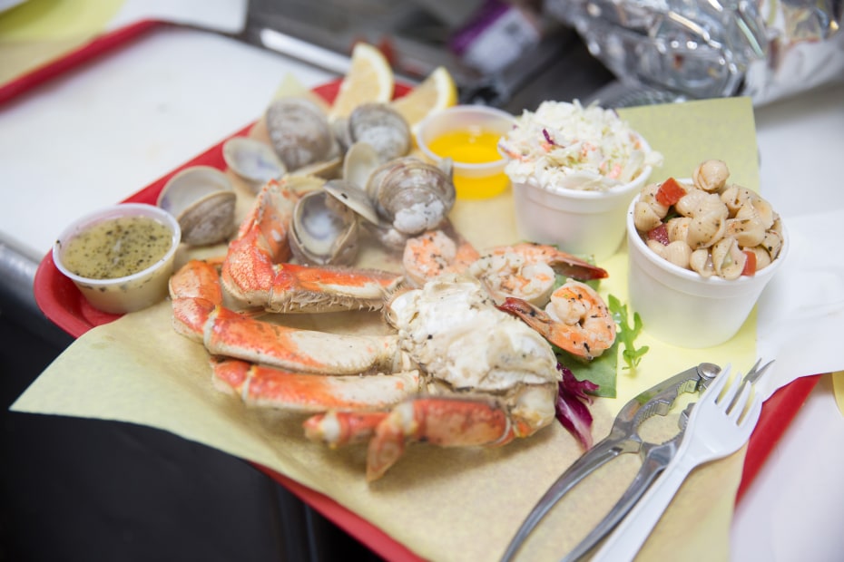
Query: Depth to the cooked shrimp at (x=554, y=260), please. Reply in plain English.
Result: It's roughly 50.7 centimeters from the lens.
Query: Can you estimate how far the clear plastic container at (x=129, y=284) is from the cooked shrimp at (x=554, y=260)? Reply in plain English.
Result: About 24.6 centimeters, straight-line.
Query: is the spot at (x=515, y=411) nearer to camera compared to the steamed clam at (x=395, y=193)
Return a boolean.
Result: True
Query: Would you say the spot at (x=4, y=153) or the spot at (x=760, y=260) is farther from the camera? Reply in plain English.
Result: The spot at (x=4, y=153) is further.
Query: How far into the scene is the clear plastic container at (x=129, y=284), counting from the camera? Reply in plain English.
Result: It's 48.6 centimeters away.
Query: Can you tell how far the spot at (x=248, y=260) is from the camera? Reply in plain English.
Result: Depth: 48.8 centimeters.
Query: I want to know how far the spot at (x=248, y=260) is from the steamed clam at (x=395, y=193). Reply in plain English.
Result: Straight line: 10.0 centimeters.
